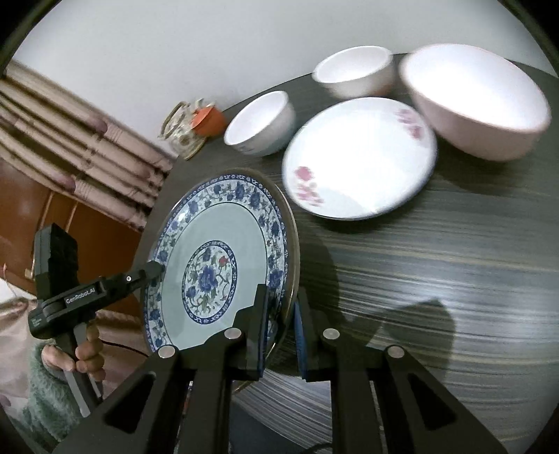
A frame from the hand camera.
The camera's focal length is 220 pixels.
Input: Can you tell how far the spot at (124, 312) is from the camera in mm? Number only.
Output: 984
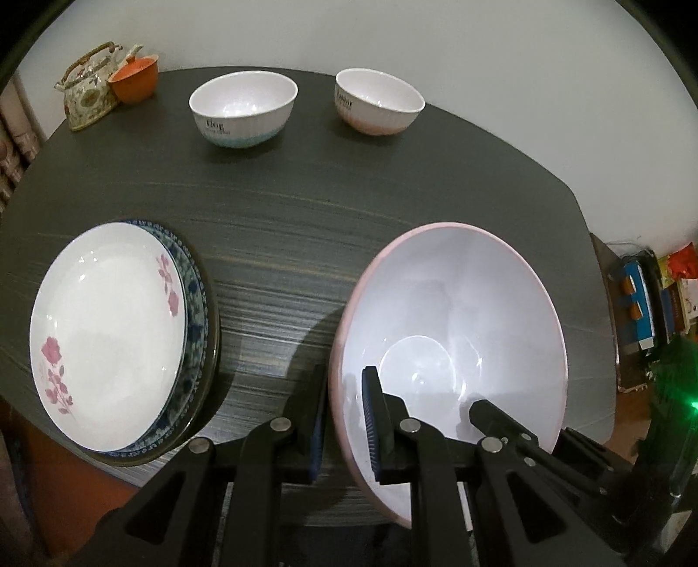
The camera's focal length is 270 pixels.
Input: Can you tell how far the bench @ (306, 218) is from the camera in mm? Number only.
Output: 225
